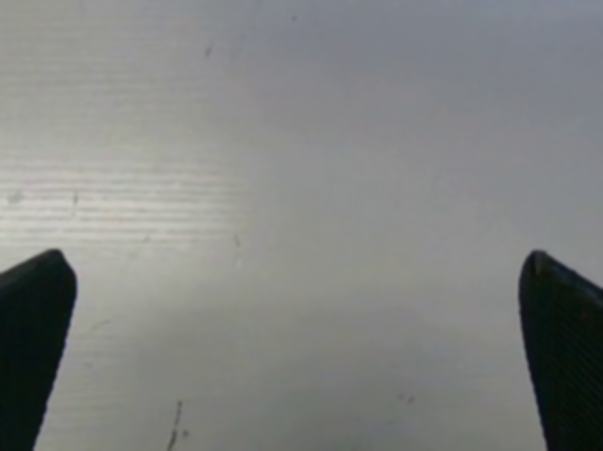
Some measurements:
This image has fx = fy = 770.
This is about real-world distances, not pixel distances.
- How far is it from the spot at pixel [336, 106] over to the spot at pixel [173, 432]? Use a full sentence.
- The straight-line distance between the spot at pixel [336, 106] and the spot at pixel [173, 432] is 0.18 m.
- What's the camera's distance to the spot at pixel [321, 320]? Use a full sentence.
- In this image, the depth of the spot at pixel [321, 320] is roughly 0.40 m.
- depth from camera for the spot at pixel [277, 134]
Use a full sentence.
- The scene depth at the spot at pixel [277, 134] is 0.40 m.
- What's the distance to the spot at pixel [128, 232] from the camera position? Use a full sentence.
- The spot at pixel [128, 232] sits 0.39 m from the camera.
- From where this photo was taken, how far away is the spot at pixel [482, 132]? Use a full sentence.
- Along the camera's viewing axis, the spot at pixel [482, 132] is 0.42 m out.
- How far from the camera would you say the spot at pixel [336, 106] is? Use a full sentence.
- In camera coordinates, the spot at pixel [336, 106] has a depth of 0.41 m.
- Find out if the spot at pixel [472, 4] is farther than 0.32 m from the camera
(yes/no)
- Yes
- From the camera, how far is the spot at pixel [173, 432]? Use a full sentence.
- The distance between the camera and the spot at pixel [173, 432] comes out to 0.39 m.
